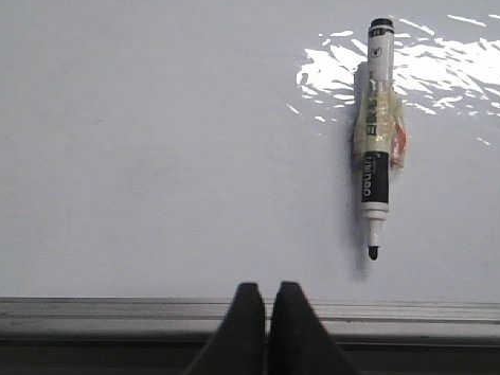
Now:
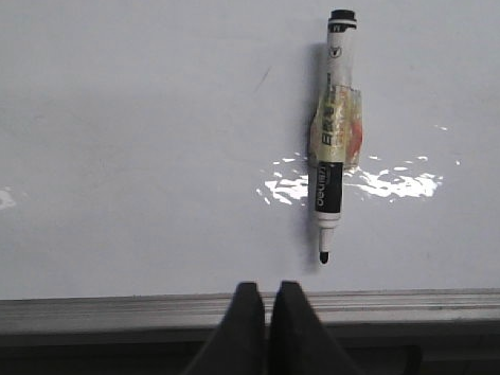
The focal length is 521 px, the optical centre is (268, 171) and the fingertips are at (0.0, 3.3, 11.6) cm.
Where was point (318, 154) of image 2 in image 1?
[363, 147]
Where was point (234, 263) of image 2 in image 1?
[275, 265]
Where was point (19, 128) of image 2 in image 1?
[78, 132]
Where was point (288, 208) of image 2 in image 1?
[333, 210]
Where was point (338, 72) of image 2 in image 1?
[380, 69]
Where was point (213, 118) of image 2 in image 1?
[260, 123]
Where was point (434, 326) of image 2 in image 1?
out of view
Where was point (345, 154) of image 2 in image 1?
[391, 147]
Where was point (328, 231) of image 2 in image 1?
[377, 223]
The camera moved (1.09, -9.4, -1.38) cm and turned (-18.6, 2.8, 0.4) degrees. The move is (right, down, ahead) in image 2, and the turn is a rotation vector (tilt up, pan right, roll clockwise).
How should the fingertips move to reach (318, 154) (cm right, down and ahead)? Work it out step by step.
Match in image 1: (363, 147)
Lens distortion: small
Corrected for the turn = (363, 147) rotated by (18.6, -2.8, -0.4) degrees = (342, -31)
Disparity in y = -31 − 154 = -185 px
Pixels from centre = -31 − 171 = -202 px
Depth = (focal length × move down − pixels from centre × move ahead) / disparity = (521 × (-9.4) − (-202) × (-1.38)) / (-185) = (-4897.4 − 278.76) / (-185) = -5176.16 / (-185) = 28.0 cm
Right of the camera = (x − centre x) × depth / focal length = (318 − 268) × 28.0 / 521 = 2.7 cm
Down from the camera = (y − centre y) × depth / focal length = (154 − 171) × 28.0 / 521 = -0.9 cm
Offset = (right, down, depth) − fingertips = (2.7, -0.9, 28.0) − (0.0, 3.3, 11.6) = (2.7, -4.2, 16.4) cm
Between the fingers? no
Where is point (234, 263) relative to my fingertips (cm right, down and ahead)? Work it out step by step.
Match in image 1: (275, 265)
Lens distortion: small
Corrected for the turn = (275, 265) rotated by (18.6, -2.8, -0.4) degrees = (249, 94)
Disparity in y = 94 − 263 = -169 px
Pixels from centre = 94 − 171 = -77 px
Depth = (focal length × move down − pixels from centre × move ahead) / disparity = (521 × (-9.4) − (-77) × (-1.38)) / (-169) = (-4897.4 − 106.26) / (-169) = -5003.66 / (-169) = 29.6 cm
Right of the camera = (x − centre x) × depth / focal length = (234 − 268) × 29.6 / 521 = -1.9 cm
Down from the camera = (y − centre y) × depth / focal length = (263 − 171) × 29.6 / 521 = 5.2 cm
Offset = (right, down, depth) − fingertips = (-1.9, 5.2, 29.6) − (0.0, 3.3, 11.6) = (-1.9, 1.9, 18.0) cm
Between the fingers? no
